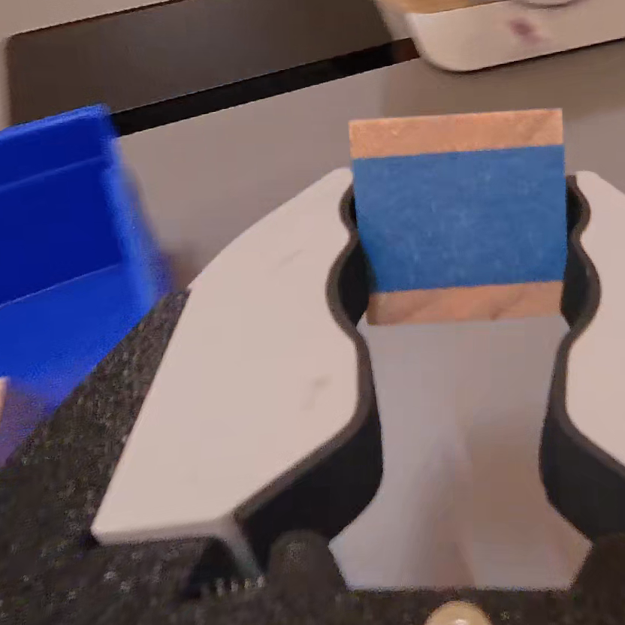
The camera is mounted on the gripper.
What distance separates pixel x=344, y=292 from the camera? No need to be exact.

10 centimetres

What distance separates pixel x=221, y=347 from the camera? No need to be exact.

9 centimetres

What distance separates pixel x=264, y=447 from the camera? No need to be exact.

7 centimetres

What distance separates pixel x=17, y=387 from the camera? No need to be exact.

35 centimetres

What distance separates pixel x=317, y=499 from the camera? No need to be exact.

7 centimetres

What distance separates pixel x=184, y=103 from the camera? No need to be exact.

42 centimetres

